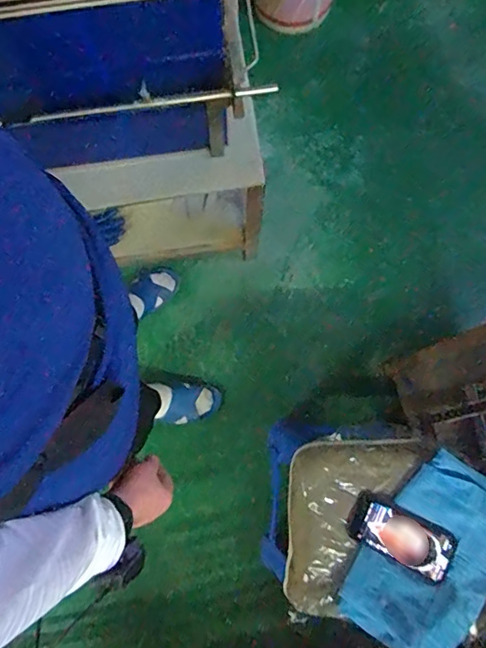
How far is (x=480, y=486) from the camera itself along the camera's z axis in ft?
2.68

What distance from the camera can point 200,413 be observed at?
4.321ft

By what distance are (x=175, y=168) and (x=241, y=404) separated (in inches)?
26.41

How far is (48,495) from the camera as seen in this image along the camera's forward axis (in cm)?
43.7

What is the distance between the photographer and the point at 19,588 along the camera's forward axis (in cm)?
34.9

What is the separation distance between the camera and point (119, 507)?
1.715ft

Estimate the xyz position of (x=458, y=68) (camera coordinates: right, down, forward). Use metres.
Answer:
(0.688, -0.815, 1.560)

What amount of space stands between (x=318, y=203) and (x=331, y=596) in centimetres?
105.5

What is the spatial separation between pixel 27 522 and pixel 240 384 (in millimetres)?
954

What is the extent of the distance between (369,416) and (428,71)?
44.24 inches

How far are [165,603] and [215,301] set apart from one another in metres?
0.83

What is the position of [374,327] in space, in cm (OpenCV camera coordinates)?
(37.3, 1.0, 138.9)

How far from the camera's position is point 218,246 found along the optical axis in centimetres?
128.8

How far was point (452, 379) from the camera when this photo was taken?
1290 millimetres

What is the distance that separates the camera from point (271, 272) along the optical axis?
4.720 feet

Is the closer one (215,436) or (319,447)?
(319,447)

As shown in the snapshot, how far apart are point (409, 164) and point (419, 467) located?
103.3 cm

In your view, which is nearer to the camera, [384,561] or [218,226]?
[384,561]

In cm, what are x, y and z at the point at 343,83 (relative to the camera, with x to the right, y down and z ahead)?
(32.7, -78.1, 158.5)

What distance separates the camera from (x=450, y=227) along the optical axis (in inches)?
58.83

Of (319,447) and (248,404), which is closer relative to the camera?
(319,447)
